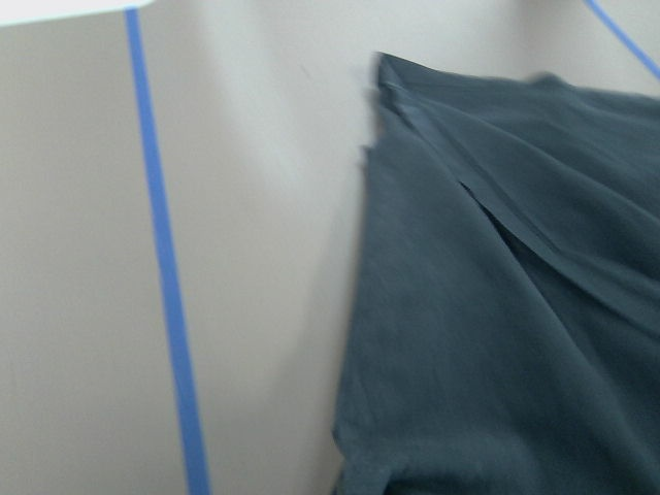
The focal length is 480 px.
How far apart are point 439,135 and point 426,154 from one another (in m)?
0.024

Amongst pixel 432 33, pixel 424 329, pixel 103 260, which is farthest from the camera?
pixel 432 33

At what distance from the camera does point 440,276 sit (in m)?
0.269

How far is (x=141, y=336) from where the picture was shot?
25.3cm

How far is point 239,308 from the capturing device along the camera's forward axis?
262mm

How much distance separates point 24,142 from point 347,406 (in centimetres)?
27.9

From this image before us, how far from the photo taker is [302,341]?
252 mm

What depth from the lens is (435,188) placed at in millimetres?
299

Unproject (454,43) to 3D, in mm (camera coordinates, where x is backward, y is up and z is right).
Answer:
(-393, 169, 101)

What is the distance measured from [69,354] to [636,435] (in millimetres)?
283

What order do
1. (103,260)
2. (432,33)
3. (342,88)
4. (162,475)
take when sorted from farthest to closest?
(432,33) → (342,88) → (103,260) → (162,475)

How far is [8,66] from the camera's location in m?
0.366

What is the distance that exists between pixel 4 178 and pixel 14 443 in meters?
0.173

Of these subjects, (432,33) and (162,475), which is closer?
(162,475)

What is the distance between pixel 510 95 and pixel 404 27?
0.114 metres

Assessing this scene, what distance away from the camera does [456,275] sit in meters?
0.270

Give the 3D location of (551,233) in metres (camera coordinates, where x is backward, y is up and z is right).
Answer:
(-0.288, 0.010, 0.133)

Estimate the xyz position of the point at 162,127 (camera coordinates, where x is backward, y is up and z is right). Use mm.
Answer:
(-335, 86, -117)

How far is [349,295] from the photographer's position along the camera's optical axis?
267mm

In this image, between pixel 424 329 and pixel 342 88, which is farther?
pixel 342 88

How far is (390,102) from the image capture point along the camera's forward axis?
340 millimetres

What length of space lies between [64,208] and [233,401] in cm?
16.6
